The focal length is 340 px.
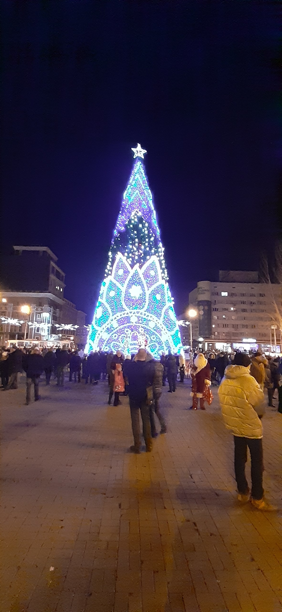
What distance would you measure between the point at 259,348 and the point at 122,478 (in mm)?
6142

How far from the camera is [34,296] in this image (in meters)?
72.7

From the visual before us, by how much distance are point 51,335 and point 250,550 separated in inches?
2637

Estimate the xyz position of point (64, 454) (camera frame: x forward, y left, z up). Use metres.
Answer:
(5.59, 1.27, -2.46)

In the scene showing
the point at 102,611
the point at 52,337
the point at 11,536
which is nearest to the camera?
the point at 102,611

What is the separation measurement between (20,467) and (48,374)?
10.7m

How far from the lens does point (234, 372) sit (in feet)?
14.0

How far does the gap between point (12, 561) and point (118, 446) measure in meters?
3.38

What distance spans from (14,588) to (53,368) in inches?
575

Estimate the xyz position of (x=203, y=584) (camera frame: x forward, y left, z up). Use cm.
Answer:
(266, -49, -220)

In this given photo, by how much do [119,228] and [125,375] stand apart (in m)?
16.1

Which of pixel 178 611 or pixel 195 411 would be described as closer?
pixel 178 611

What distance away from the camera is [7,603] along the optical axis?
2412 millimetres

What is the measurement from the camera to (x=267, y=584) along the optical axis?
2654mm

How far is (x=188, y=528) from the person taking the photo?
346cm

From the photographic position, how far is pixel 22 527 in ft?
11.2

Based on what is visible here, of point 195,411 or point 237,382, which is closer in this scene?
point 237,382

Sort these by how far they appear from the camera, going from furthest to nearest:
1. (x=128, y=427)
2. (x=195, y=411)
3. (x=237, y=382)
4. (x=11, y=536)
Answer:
1. (x=195, y=411)
2. (x=128, y=427)
3. (x=237, y=382)
4. (x=11, y=536)

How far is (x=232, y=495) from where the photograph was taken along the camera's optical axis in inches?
167

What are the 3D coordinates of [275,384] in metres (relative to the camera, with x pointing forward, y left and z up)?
(11.09, -4.43, -2.57)

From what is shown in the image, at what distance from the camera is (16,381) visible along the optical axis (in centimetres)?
1327

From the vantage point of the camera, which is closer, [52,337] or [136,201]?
[136,201]

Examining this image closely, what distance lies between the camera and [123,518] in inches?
142
